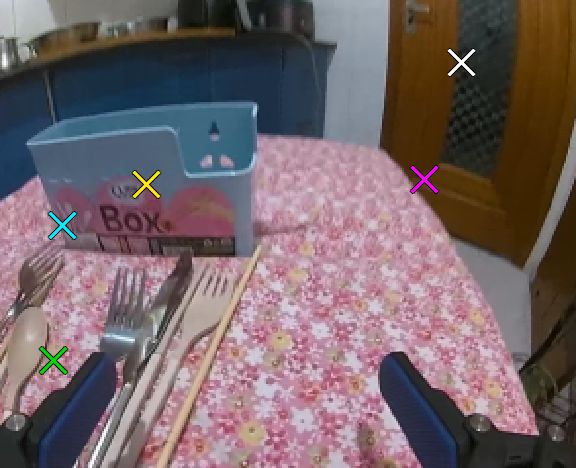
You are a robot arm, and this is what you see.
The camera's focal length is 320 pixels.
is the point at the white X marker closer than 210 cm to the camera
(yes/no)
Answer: Yes.
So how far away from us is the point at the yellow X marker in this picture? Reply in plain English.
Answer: From the viewpoint of this photo, the point at the yellow X marker is 21.3 cm away.
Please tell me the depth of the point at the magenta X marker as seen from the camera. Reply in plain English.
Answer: The point at the magenta X marker is at a depth of 136.6 cm.
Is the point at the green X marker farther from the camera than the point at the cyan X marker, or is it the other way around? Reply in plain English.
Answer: Checking the point at the green X marker against the point at the cyan X marker, the farther from the camera turns out to be the point at the cyan X marker.
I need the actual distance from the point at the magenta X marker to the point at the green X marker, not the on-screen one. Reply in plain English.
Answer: Taking depth into account, the point at the magenta X marker and the point at the green X marker are 148.0 cm apart.
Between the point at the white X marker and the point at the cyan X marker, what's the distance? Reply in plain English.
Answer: A straight line from the point at the white X marker to the point at the cyan X marker would be 141.7 cm long.
